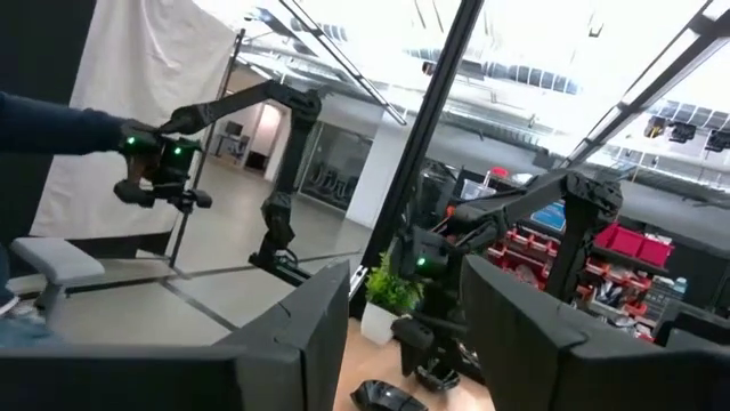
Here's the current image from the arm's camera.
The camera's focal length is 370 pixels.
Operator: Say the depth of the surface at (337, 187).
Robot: It's about 490.2 cm away.
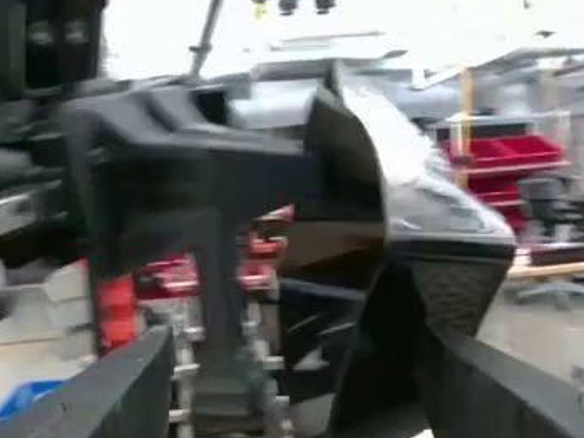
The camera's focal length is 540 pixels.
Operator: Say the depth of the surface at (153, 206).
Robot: It's about 17.4 cm away.
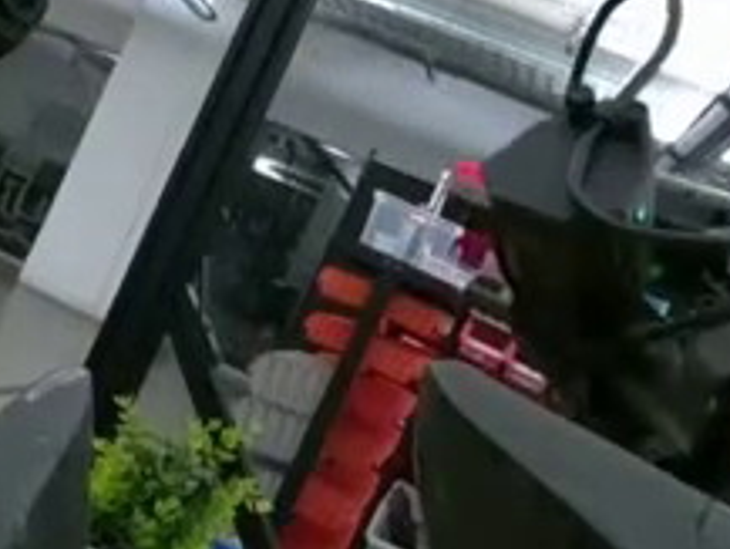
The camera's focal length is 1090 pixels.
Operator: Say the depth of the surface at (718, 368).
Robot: It's about 42.3 cm away.
